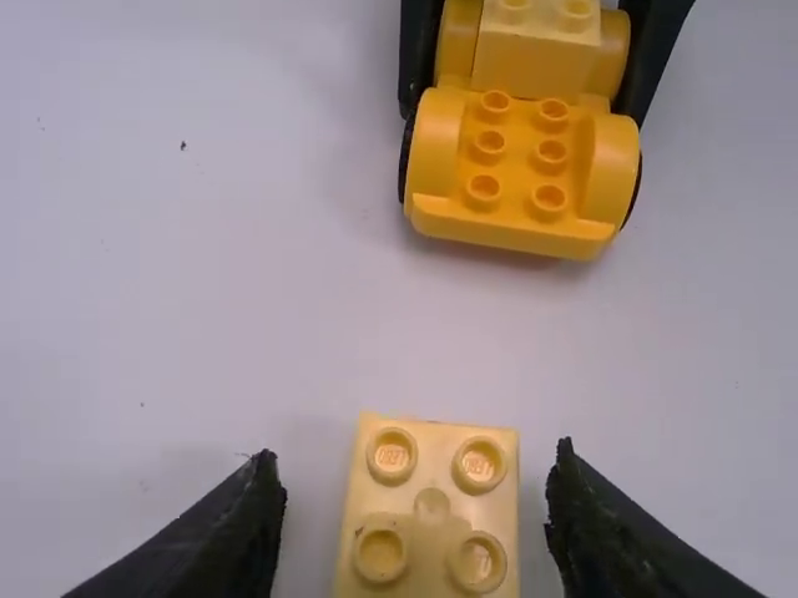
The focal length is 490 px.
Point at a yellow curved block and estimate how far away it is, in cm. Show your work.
Pixel: (521, 175)
Edge pixels: (409, 156), (632, 188)
Size in pixels = √((632 - 409)² + (188 - 156)²) = 225 px
Actual size ≈ 5.5 cm
Distance = focal length · actual size / size in pixels = 490 · 5.5 / 225 = 12.0 cm
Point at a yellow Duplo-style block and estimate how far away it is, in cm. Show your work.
Pixel: (430, 513)
Edge pixels: (346, 505), (516, 505)
Size in pixels = 516 - 346 = 170 px
Actual size ≈ 3.1 cm
Distance = focal length · actual size / size in pixels = 490 · 3.1 / 170 = 8.9 cm
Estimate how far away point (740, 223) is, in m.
0.15
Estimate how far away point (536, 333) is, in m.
0.13
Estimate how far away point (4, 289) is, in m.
0.13
